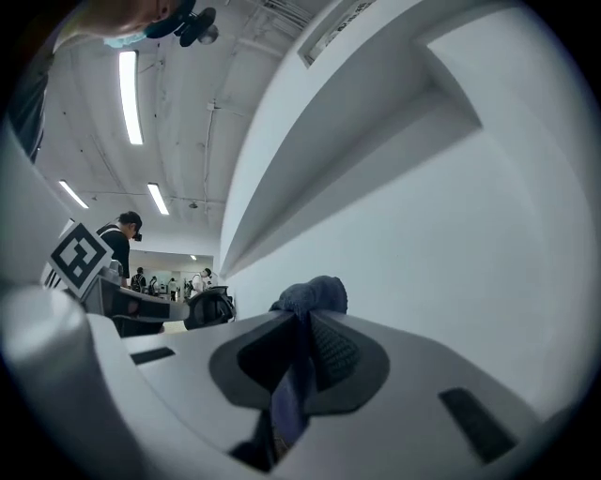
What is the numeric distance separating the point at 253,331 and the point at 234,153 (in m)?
2.54

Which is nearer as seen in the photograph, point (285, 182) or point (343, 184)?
point (343, 184)

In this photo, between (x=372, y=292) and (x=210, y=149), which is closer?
(x=372, y=292)

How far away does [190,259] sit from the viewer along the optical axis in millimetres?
4933

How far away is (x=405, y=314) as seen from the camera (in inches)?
8.05

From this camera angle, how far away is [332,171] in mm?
391

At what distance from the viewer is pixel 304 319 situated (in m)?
0.10

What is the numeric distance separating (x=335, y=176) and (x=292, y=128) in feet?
0.57

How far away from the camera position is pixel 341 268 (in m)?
0.34

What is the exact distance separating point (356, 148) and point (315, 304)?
382mm

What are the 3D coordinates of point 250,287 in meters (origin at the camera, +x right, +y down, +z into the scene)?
(-0.427, 0.380, 1.070)

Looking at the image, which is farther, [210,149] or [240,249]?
[210,149]

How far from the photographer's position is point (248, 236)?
0.91 metres

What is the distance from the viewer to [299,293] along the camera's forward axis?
10.6 cm

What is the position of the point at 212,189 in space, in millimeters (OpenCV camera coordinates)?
(-1869, -1044, 2544)

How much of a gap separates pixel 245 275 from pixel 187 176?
232.4 cm

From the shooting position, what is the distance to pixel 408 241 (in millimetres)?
216
